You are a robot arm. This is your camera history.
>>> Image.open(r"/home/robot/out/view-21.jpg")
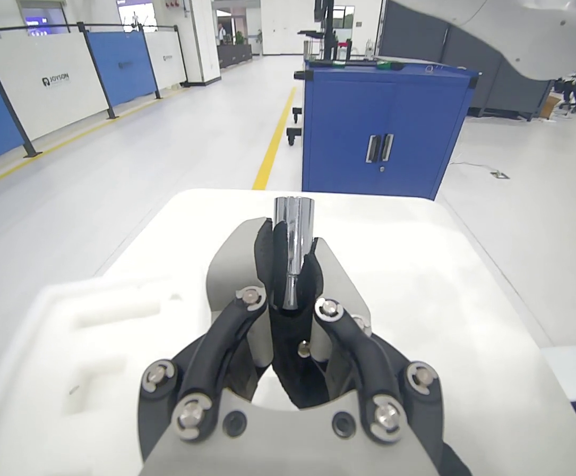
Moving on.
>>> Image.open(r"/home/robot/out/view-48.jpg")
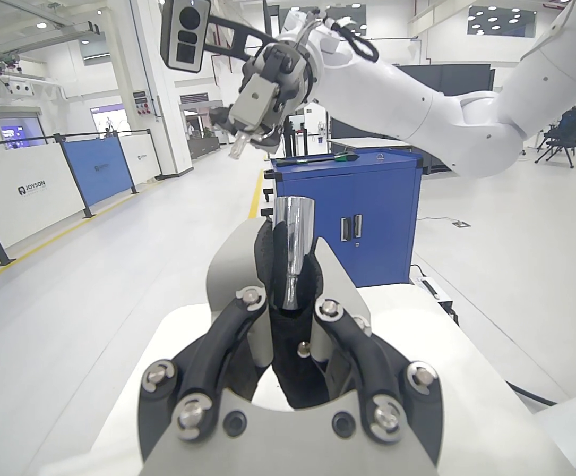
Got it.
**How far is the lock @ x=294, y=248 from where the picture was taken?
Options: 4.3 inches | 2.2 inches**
4.3 inches

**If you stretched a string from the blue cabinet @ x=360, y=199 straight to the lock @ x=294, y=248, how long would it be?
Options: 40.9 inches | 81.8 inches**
40.9 inches

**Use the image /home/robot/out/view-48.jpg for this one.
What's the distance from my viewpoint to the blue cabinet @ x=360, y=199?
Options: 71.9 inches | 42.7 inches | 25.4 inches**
42.7 inches

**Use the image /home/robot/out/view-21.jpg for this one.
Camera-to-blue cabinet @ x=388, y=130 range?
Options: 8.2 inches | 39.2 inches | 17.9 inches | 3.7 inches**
39.2 inches

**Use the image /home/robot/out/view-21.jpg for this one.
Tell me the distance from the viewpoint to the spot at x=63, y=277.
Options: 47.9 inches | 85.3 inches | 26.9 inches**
47.9 inches

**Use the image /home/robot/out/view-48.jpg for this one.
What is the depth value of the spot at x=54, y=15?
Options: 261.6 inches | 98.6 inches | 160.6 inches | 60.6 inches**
160.6 inches

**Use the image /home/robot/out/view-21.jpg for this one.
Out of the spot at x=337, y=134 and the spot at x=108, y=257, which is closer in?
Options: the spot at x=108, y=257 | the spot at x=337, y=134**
the spot at x=337, y=134

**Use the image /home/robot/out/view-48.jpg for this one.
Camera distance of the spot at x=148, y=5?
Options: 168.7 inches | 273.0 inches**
168.7 inches

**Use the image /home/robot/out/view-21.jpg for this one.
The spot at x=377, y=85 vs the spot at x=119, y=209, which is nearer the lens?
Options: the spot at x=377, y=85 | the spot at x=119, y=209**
the spot at x=377, y=85

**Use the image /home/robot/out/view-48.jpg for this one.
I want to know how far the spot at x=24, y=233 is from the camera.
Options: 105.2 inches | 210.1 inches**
105.2 inches

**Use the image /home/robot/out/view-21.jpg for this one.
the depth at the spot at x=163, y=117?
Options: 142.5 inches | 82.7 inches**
142.5 inches

